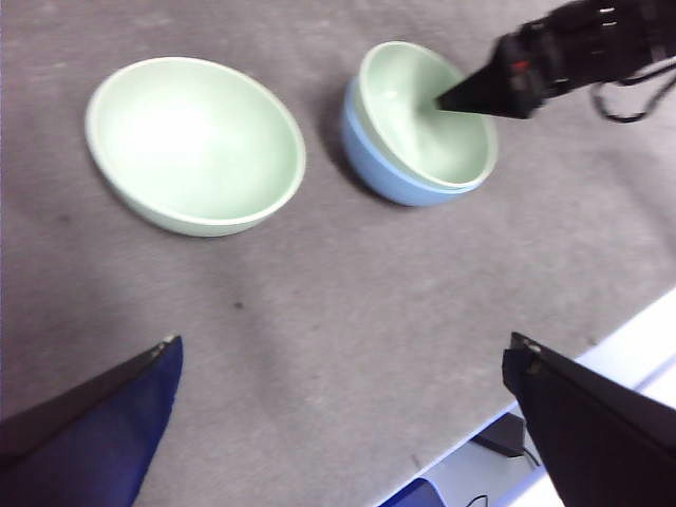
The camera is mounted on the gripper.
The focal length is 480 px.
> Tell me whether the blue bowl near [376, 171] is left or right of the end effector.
The answer is right.
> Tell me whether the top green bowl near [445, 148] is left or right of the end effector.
The answer is right.
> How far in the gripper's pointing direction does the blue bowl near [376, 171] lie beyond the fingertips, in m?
0.261 m or so.
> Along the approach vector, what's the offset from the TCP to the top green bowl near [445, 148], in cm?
Around 34.6 cm to go.
